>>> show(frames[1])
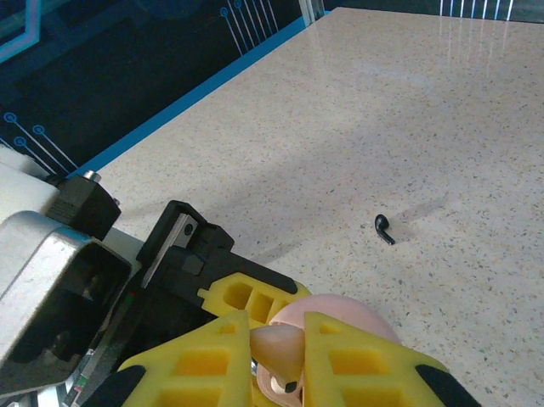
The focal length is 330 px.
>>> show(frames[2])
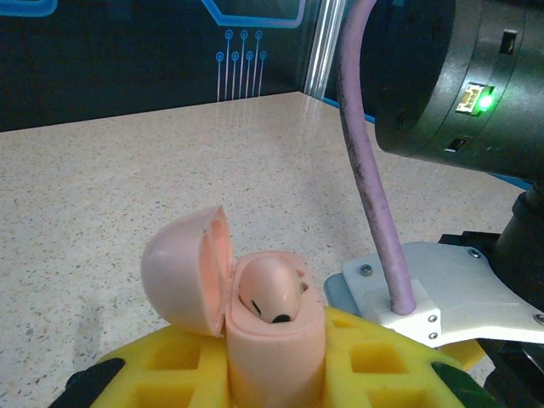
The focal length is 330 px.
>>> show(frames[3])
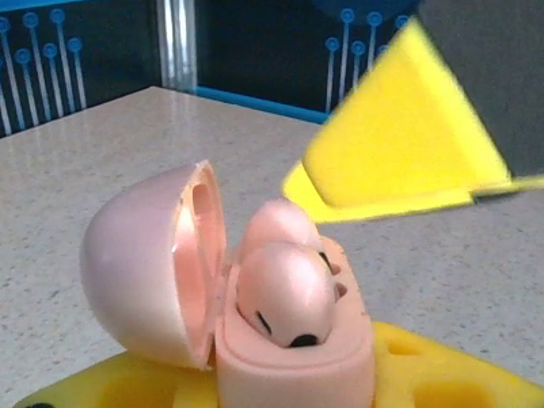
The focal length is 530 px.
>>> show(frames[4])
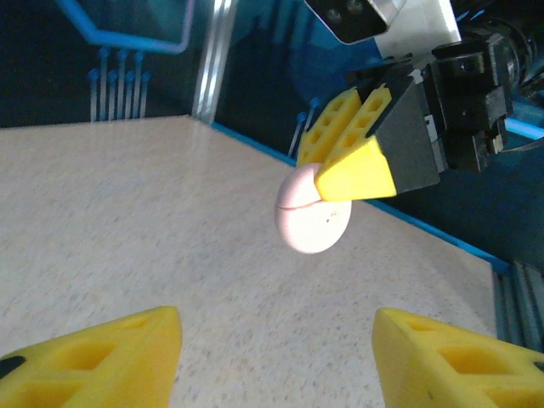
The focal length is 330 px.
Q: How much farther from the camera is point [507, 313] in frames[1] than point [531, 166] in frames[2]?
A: 6.0 in.
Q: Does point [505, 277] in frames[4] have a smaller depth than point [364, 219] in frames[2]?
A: No.
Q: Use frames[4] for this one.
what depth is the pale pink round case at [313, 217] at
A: 6.9 in.
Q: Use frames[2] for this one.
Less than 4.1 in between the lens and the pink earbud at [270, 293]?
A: Yes.
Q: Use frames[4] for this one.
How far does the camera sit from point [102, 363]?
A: 2.4 in.
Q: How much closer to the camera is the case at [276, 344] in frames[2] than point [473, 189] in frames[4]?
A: 20.7 in.
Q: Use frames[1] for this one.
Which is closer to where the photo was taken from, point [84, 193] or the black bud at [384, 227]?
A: Point [84, 193].
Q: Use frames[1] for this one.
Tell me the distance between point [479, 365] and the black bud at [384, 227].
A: 5.5 in.
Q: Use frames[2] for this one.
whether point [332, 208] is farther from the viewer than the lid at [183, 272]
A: Yes.
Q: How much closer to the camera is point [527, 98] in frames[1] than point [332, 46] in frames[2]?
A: 14.8 in.
